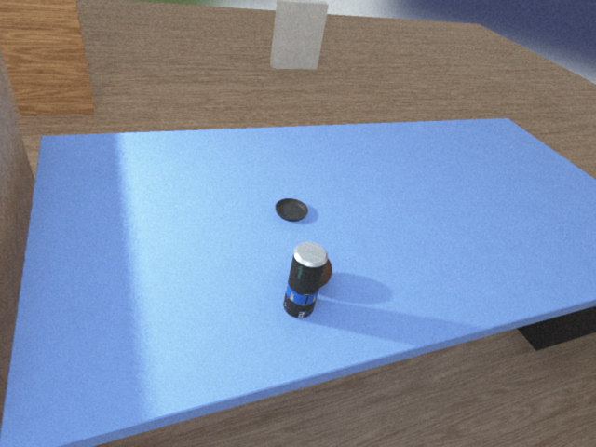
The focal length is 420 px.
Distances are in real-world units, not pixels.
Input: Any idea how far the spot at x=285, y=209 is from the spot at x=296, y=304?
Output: About 29.1 centimeters.
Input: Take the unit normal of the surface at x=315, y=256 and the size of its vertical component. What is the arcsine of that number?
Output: About 90 deg.
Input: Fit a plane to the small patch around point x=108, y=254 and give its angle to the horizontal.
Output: About 0 deg.
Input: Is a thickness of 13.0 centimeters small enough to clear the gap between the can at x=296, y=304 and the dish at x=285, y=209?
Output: Yes.
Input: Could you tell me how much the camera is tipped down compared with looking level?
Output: About 40 deg.
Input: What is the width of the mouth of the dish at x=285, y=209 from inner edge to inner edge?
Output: About 6.8 centimeters.
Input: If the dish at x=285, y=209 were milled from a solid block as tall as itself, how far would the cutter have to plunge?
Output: About 1.0 centimeters.
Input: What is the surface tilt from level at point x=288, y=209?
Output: About 0 deg.
